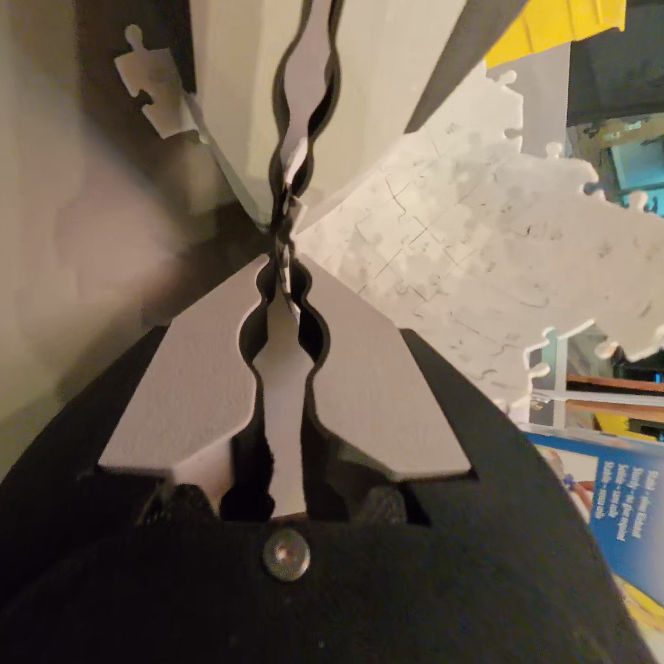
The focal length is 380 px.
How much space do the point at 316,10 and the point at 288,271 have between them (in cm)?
15.4

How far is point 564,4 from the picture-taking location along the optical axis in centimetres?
26.2

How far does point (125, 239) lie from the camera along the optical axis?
11.4 cm

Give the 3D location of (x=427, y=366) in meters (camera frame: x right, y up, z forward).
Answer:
(0.020, -0.007, 0.089)

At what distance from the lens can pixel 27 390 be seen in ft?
0.32

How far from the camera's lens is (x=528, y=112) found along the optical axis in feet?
1.59

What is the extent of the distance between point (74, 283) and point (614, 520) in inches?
9.86

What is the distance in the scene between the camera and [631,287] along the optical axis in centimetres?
15.1

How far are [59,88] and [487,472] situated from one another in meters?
0.14

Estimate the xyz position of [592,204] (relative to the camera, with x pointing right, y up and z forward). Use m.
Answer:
(0.101, 0.052, 0.161)

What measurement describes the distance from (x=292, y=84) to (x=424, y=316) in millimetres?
126

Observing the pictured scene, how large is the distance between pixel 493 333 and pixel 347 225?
0.257 ft

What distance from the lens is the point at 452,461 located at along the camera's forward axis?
0.07 meters

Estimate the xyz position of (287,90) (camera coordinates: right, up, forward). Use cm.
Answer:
(-2.2, 11.5, 16.7)

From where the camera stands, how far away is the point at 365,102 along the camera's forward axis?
0.317 ft

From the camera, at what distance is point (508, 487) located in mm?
69

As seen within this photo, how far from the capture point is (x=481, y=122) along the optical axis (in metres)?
0.17
